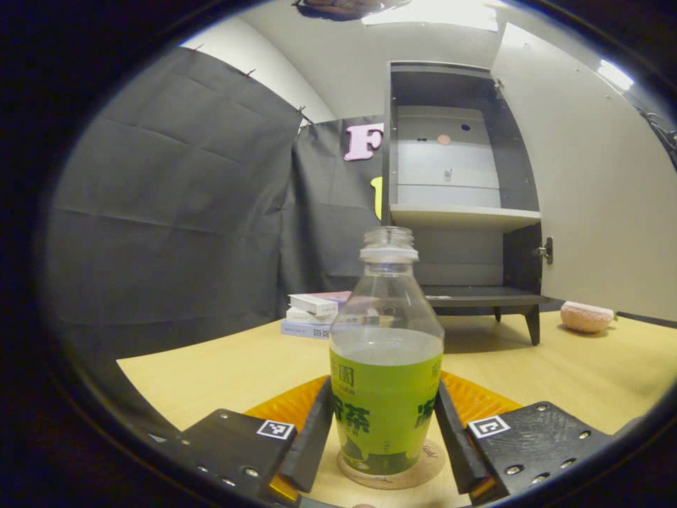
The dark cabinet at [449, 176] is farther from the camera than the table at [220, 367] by 341 mm.
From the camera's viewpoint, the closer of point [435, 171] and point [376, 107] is point [435, 171].
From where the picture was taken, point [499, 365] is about 308 mm away.
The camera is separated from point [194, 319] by 762 mm.
